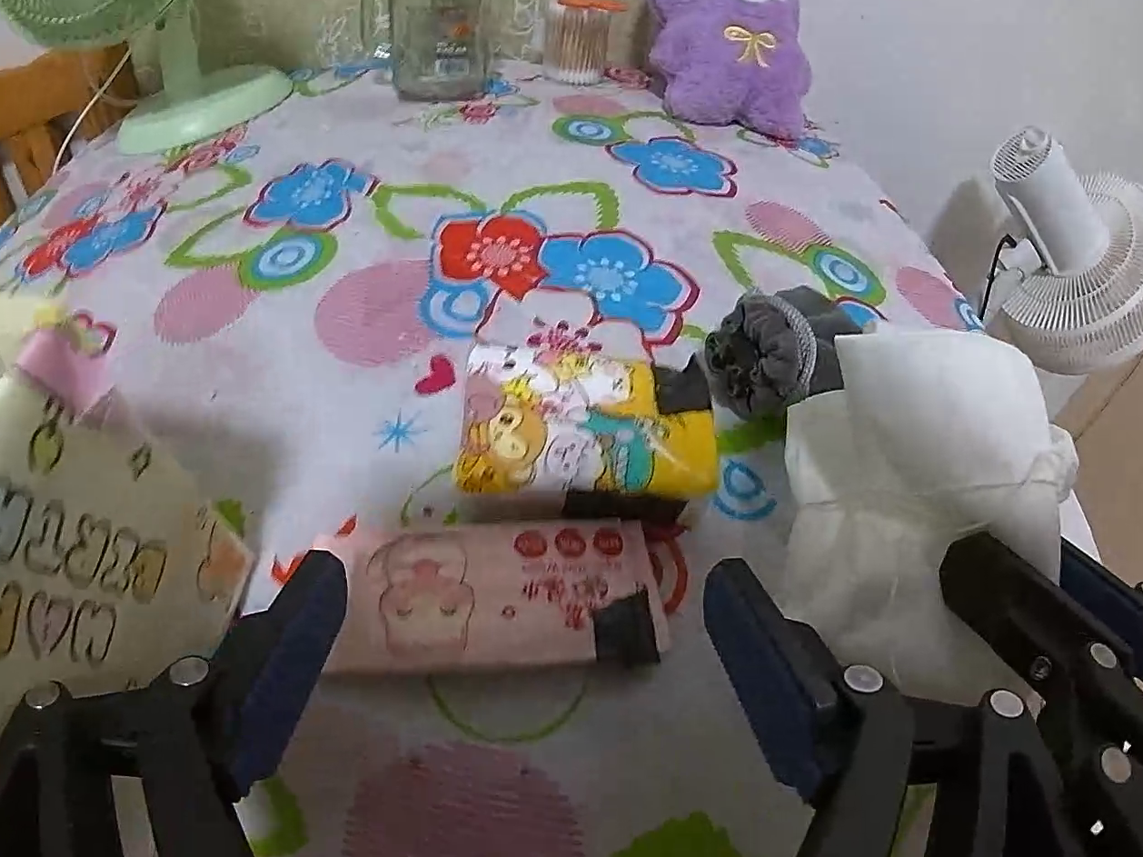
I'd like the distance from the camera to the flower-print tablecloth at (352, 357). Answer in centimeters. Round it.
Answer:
20 centimeters
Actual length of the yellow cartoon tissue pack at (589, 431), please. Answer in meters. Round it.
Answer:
0.07 meters
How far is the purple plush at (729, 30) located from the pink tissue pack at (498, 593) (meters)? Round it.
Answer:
0.42 meters
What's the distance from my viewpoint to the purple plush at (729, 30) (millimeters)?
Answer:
331 millimeters
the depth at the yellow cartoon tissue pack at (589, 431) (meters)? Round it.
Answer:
0.15 meters
